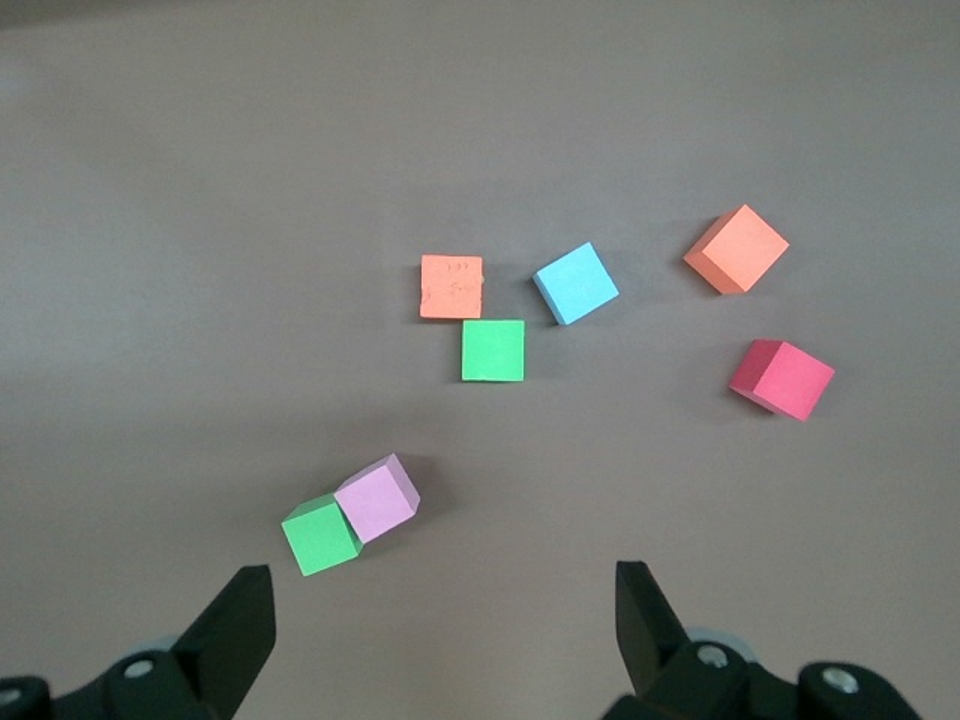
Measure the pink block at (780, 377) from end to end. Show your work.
Physical size ≈ 8.2 cm
Edge pixels: (744, 357), (818, 399)
Apparent size = √((818 − 744)² + (399 − 357)²) = 85 px
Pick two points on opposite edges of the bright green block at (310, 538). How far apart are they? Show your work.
Physical size ≈ 6.2 cm
Edge pixels: (291, 548), (347, 522)
Apparent size = √((347 − 291)² + (548 − 522)²) = 62 px
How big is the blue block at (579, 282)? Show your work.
Physical size ≈ 6.4 cm
Edge pixels: (546, 301), (603, 269)
Apparent size = √((603 − 546)² + (301 − 269)²) = 65 px
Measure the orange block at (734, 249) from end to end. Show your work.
Physical size ≈ 6.6 cm
Edge pixels: (711, 228), (761, 273)
Apparent size = √((761 − 711)² + (273 − 228)²) = 67 px
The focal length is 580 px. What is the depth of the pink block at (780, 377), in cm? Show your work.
Distance = focal length × physical size / apparent size = 580 × 8.2 / 85 = 56.0 cm
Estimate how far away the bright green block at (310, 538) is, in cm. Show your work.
Distance = focal length × physical size / apparent size = 580 × 6.2 / 62 = 58.0 cm
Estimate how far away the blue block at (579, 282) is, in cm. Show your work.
Distance = focal length × physical size / apparent size = 580 × 6.4 / 65 = 57.1 cm
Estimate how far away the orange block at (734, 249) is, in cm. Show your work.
Distance = focal length × physical size / apparent size = 580 × 6.6 / 67 = 57.1 cm
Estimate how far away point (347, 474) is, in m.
0.639
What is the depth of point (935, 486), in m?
0.639
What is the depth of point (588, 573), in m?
0.645
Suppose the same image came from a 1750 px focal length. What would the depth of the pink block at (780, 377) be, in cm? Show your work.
Distance = focal length × physical size / apparent size = 1750 × 8.2 / 85 = 168.8 cm
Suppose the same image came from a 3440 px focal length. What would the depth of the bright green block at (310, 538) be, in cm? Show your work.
Distance = focal length × physical size / apparent size = 3440 × 6.2 / 62 = 344.0 cm
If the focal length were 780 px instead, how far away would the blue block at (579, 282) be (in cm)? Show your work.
Distance = focal length × physical size / apparent size = 780 × 6.4 / 65 = 76.8 cm
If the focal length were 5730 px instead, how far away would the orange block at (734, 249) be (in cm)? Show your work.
Distance = focal length × physical size / apparent size = 5730 × 6.6 / 67 = 564.4 cm
